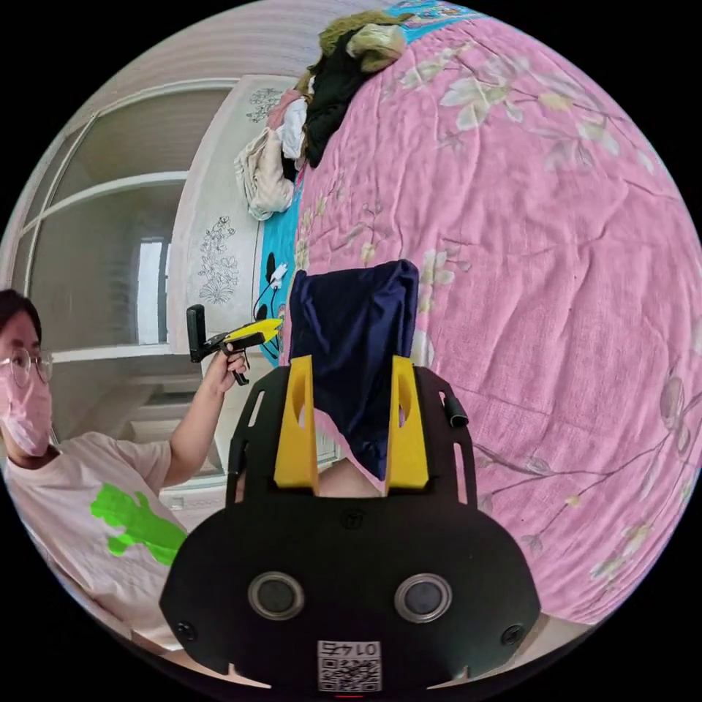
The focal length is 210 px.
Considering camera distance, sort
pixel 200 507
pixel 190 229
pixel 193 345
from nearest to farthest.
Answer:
pixel 193 345
pixel 190 229
pixel 200 507

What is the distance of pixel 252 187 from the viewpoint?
581mm

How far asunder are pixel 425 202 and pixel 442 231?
44 mm

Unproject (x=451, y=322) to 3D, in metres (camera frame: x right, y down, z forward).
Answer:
(0.085, -0.029, 0.155)

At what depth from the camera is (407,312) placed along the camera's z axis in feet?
0.586

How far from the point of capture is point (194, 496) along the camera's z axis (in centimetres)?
98.8

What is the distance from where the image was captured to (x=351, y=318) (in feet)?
0.799

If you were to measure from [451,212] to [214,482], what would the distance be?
1787 millimetres

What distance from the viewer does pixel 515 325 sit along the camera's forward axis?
113mm

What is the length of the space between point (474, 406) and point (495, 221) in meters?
0.148

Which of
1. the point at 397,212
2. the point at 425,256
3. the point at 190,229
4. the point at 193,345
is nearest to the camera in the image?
the point at 425,256

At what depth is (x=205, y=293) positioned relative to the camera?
838 mm

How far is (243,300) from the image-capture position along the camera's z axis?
933mm

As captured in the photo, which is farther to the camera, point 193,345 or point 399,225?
point 193,345

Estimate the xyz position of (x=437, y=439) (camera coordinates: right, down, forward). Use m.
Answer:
(0.034, 0.031, 0.070)

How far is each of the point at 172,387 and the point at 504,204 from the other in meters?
3.273

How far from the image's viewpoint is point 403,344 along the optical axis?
190mm

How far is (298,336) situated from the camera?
1.290ft

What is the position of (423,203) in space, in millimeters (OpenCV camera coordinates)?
(77, -157, 167)

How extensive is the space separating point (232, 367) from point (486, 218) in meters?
0.471

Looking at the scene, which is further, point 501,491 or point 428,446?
point 501,491

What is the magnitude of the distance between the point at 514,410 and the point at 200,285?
1163 mm
